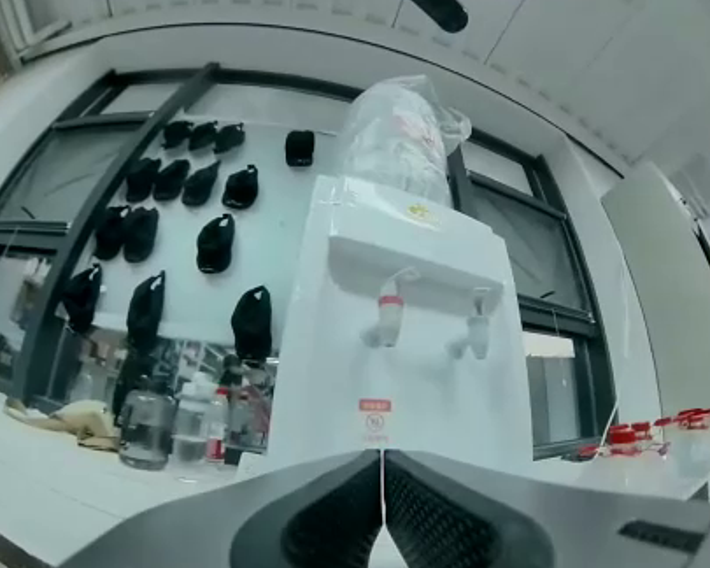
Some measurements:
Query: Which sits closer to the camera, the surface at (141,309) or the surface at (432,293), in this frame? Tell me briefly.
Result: The surface at (432,293), by the look of it.
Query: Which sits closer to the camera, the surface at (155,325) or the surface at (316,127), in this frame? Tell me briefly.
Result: The surface at (155,325), by the look of it.
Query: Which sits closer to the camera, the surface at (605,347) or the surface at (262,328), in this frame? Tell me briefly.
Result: The surface at (262,328), by the look of it.
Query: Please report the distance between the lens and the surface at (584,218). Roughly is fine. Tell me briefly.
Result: Somewhere near 1409 millimeters.
